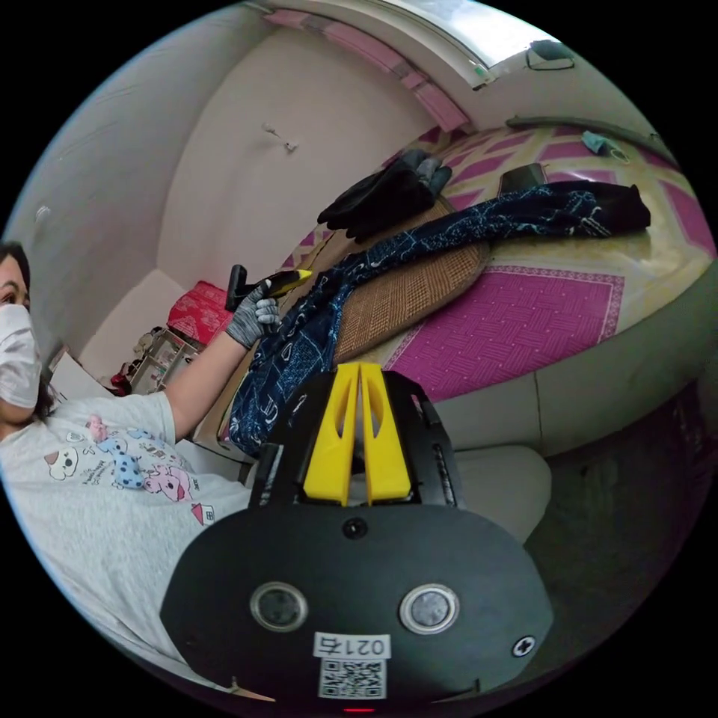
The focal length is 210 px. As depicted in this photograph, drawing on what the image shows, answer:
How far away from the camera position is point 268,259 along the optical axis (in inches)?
100.29

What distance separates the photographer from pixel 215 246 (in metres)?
2.369

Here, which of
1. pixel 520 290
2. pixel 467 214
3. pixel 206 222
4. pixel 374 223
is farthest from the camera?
pixel 206 222

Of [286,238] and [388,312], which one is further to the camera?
[286,238]

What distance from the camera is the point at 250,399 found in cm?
71.5

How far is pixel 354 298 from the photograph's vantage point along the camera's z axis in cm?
51.7

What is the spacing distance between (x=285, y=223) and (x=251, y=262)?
0.837 m

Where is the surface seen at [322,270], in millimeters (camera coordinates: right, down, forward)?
(-207, -494, 1024)

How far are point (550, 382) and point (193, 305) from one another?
3.929 m

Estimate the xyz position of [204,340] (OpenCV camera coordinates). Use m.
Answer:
(-2.370, -0.378, 2.653)

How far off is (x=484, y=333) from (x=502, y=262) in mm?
119

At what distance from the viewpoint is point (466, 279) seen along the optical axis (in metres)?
0.252

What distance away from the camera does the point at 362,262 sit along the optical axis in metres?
0.619

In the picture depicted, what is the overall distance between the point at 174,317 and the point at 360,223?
11.101ft

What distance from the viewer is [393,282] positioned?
0.410m

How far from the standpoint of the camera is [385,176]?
481mm

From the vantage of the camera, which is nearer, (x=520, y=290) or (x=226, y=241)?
(x=520, y=290)

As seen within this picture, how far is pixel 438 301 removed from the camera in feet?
0.882

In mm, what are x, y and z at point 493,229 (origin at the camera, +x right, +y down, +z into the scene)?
(188, -195, 233)

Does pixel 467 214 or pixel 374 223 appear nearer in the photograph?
pixel 467 214

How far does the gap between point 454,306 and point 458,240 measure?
125 millimetres

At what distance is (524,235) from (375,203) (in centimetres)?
52.7

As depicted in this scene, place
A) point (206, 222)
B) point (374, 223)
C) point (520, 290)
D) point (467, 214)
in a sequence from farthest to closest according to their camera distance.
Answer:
point (206, 222) → point (374, 223) → point (467, 214) → point (520, 290)
